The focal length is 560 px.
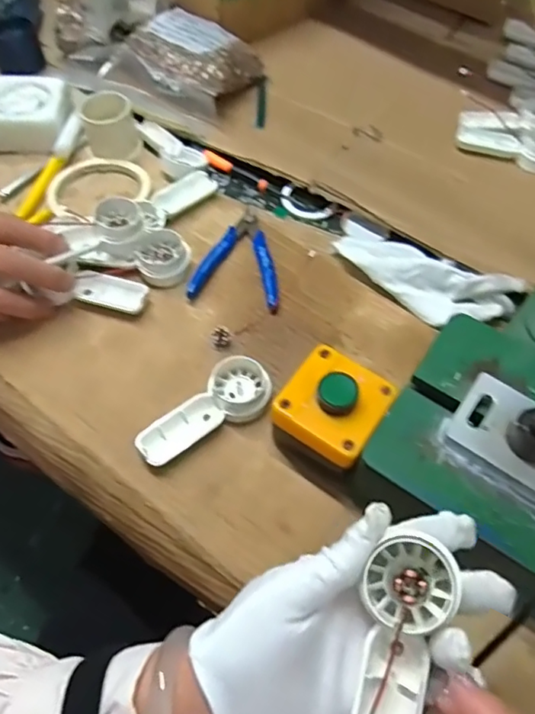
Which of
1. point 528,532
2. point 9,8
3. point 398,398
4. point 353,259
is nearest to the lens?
point 528,532

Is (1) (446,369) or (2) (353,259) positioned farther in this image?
(2) (353,259)

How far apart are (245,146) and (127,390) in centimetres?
30.8

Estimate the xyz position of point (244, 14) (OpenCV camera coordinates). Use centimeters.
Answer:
(-2.8, -41.2, 67.2)

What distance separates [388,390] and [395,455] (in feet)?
0.169

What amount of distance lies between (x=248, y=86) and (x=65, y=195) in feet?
0.802

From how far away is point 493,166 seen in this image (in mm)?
613

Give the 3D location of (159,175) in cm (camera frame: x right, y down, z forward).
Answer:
(-11.3, -19.1, 58.7)

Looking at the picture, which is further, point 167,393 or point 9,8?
point 9,8

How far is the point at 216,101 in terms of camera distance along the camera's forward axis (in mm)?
599

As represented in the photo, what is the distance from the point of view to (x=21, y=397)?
445mm

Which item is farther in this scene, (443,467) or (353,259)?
(353,259)

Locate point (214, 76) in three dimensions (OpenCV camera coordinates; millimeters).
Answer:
(-56, -296, 591)

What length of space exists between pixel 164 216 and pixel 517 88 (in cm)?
44.8

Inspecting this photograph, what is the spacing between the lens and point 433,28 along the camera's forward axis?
77.7cm

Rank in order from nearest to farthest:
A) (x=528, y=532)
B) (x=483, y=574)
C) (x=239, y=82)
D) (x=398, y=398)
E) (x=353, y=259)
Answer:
(x=483, y=574) → (x=528, y=532) → (x=398, y=398) → (x=353, y=259) → (x=239, y=82)

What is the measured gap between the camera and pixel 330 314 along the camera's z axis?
49.3 cm

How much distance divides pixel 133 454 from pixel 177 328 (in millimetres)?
119

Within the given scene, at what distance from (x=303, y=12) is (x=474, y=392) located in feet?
1.988

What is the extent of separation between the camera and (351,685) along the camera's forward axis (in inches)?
10.69

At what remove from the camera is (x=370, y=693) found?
10.45 inches

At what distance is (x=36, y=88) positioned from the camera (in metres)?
0.593

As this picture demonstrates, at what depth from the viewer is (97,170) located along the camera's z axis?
22.97 inches
